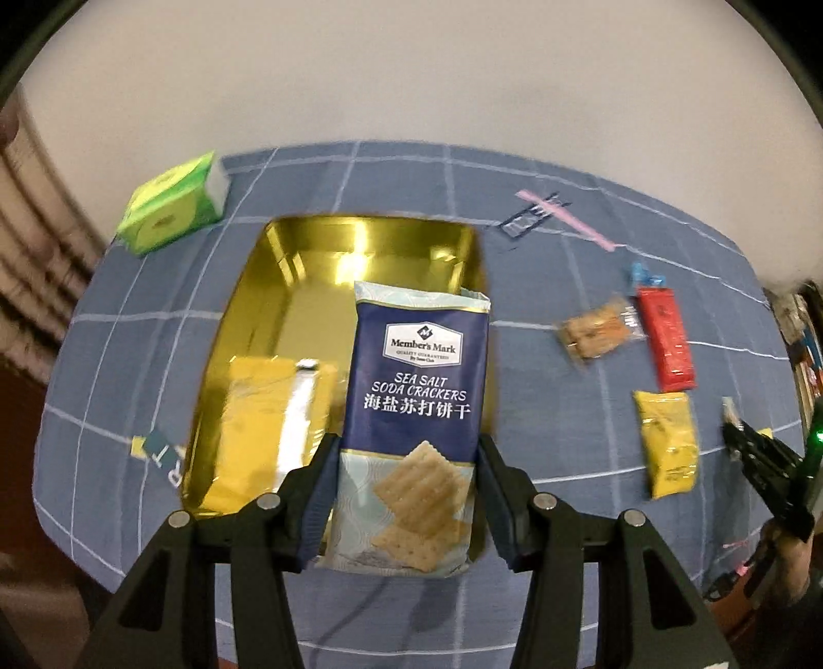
Width of the navy soda cracker packet at column 404, row 507 greater than 2.3 centimeters?
=> yes
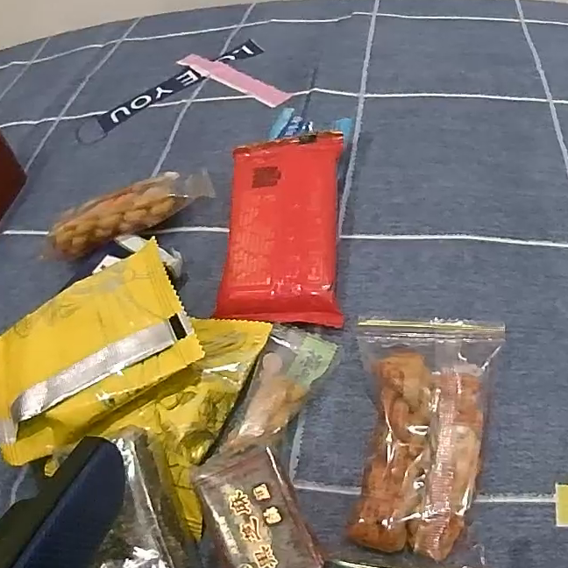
Width of the red packet at column 282, row 244 greater than 10 centimeters?
=> no
